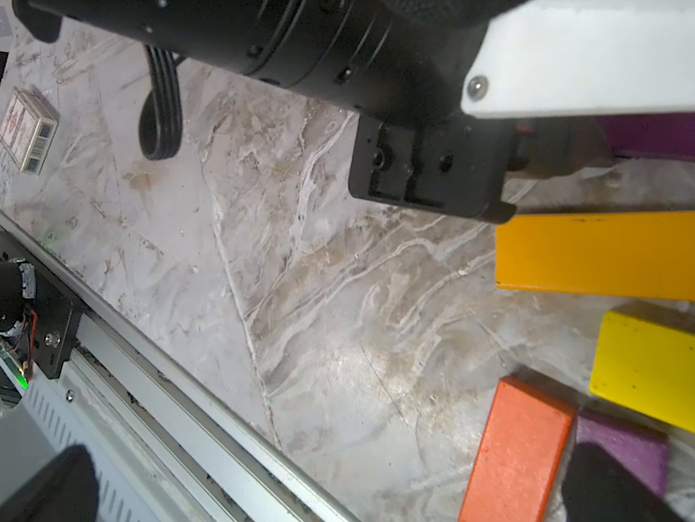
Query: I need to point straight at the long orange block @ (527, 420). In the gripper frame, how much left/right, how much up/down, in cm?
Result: right 7.7 cm / down 7.6 cm
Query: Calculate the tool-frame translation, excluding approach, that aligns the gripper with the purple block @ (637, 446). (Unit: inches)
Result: right 4.3 in / down 2.6 in
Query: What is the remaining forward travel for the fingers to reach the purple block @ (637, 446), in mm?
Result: about 57 mm
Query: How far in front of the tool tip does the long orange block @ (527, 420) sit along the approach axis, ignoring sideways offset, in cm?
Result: about 7.5 cm
